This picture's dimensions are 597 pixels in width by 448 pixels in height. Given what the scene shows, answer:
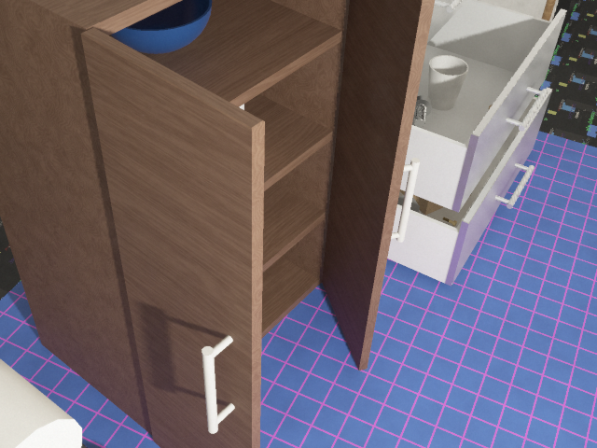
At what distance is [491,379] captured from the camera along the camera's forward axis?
1.164m

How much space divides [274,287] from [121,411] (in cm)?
32.8

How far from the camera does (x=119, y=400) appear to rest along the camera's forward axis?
1076mm

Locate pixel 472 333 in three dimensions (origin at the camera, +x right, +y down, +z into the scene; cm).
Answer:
(29.1, 18.3, 122.9)

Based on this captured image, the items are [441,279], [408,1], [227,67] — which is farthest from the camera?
[441,279]

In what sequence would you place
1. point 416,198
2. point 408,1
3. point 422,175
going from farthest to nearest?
point 416,198
point 422,175
point 408,1

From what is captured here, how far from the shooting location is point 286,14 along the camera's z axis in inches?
38.40

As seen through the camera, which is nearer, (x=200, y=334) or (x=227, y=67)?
(x=200, y=334)

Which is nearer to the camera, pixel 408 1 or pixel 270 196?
pixel 408 1

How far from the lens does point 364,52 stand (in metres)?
0.907

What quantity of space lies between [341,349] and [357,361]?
0.044 metres

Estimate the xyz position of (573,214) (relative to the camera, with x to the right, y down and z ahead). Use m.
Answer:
(0.545, -0.019, 1.457)

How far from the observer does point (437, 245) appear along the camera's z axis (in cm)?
125.0

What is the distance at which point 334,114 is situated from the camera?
1.041 metres

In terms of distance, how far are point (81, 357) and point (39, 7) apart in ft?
1.940

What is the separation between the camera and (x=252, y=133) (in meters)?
0.526

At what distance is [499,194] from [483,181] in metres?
0.117

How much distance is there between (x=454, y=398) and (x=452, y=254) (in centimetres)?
24.4

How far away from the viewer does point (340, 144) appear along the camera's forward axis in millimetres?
1058

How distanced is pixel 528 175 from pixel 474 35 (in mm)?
318

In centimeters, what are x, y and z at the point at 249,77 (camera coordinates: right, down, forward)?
(-5.7, -17.2, 86.2)

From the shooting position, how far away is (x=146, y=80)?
57.9cm
